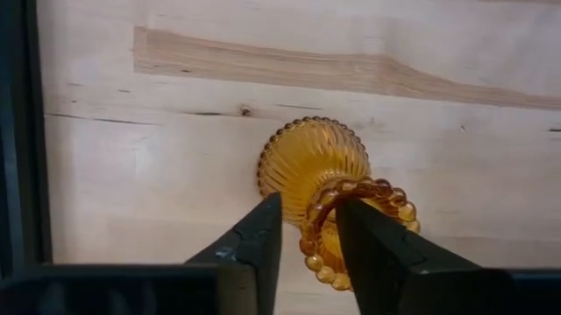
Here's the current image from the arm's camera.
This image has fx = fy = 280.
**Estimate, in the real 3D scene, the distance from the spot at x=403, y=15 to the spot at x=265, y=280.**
15.4 centimetres

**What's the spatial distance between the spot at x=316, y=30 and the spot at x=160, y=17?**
8.3 centimetres

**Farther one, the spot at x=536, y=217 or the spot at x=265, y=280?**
The spot at x=536, y=217

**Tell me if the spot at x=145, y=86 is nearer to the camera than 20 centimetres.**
Yes

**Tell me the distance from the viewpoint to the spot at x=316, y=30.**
15.3 centimetres

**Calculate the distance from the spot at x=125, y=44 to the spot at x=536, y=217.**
27.1 centimetres

